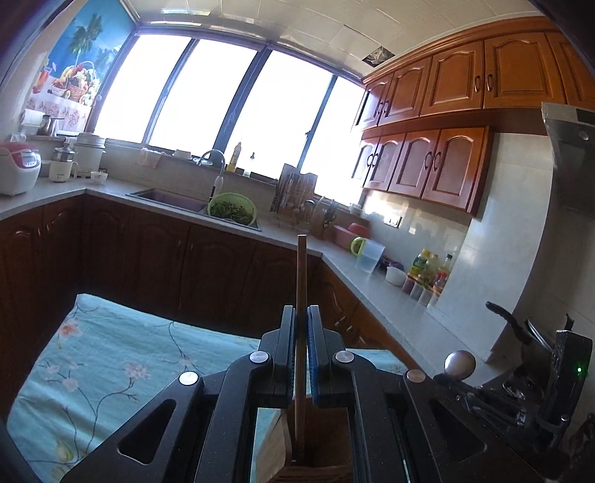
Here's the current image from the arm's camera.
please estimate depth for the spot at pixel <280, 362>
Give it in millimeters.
81 millimetres
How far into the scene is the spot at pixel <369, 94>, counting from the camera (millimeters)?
1580 millimetres
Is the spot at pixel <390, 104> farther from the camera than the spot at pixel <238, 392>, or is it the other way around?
The spot at pixel <390, 104>
